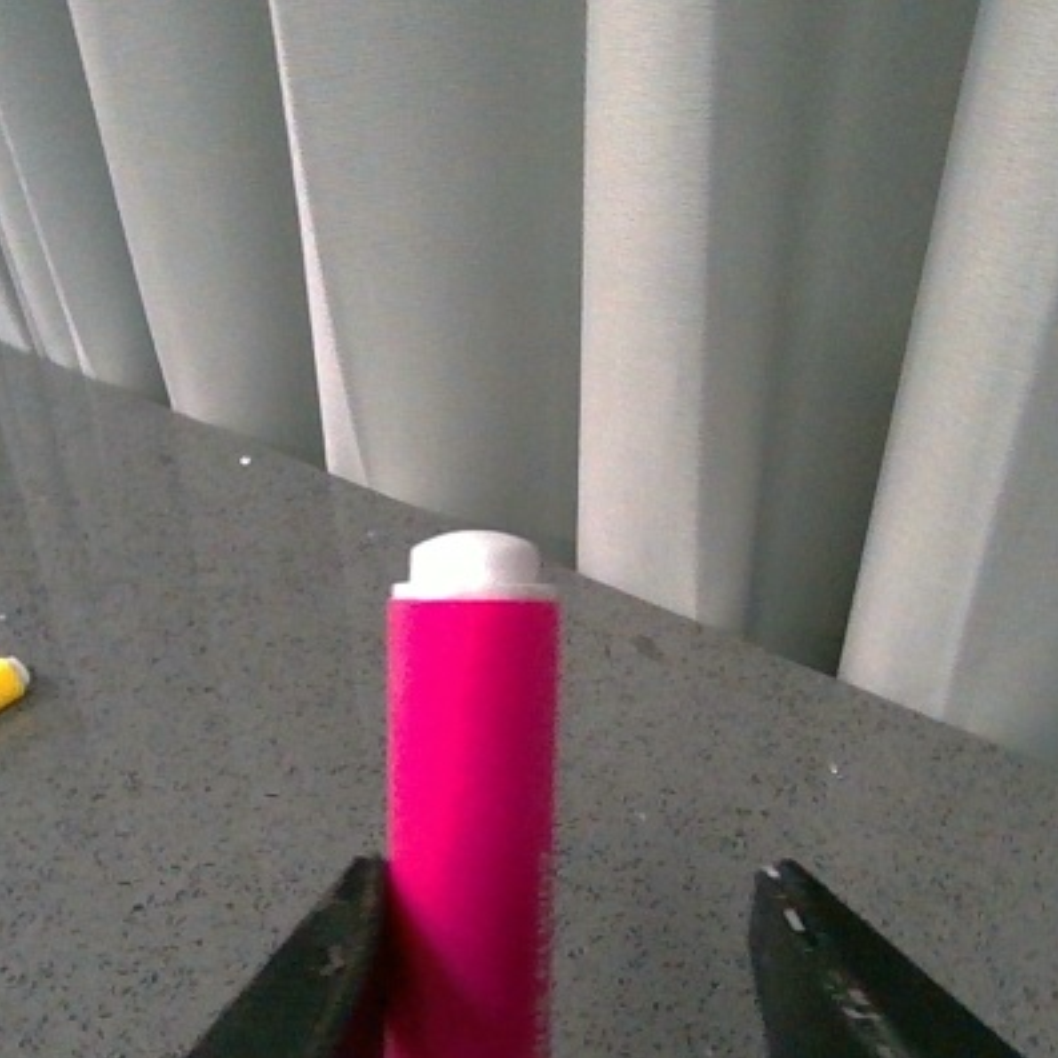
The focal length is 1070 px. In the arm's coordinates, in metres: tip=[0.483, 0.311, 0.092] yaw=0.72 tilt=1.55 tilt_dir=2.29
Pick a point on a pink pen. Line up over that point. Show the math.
Pink pen: pixel (473, 624)
Going straight down, the gripper lands at: (548, 888)
Error right in the image: about -0.006 m
Error up in the image: about 0.002 m
Image right, in the arm's axes = (cos(yaw), sin(yaw)) = (cos(0.72), sin(0.72)) = (0.752, 0.659)
Image up, in the arm's axes = (-sin(yaw), cos(yaw)) = (-0.659, 0.752)
Move = error right * image right + error up * image up = -0.006 * (0.752, 0.659) + 0.002 * (-0.659, 0.752) = (-0.006, -0.002) m
Goal = tip + move = (0.483, 0.311) + (-0.006, -0.002) = (0.477, 0.309) m
Distance to move = sqrt((-0.006)^2 + (-0.002)^2) = 0.006 m
Lined up before the move (within 0.02 m)? 0.006 < 0.02, so yes
